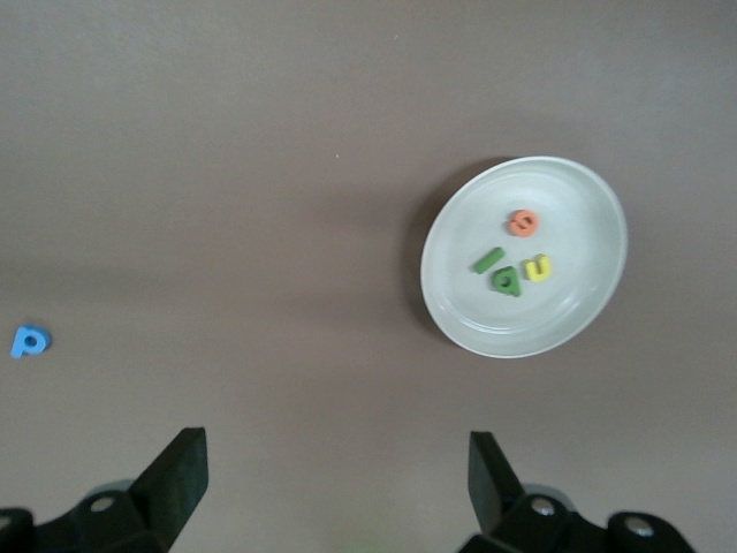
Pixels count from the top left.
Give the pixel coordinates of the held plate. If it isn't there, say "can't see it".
can't see it
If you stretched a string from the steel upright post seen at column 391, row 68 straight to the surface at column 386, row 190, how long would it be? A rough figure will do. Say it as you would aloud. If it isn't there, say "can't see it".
can't see it
So how far away from us is the surface at column 469, row 195 in this picture? A rough figure will do. Say it as you would aloud.
forty centimetres
Along the viewing direction, how far away is the surface at column 301, row 141? A rough figure will do. Say it as you would aloud.
thirty-eight centimetres
Is a beige plate in the frame?
yes
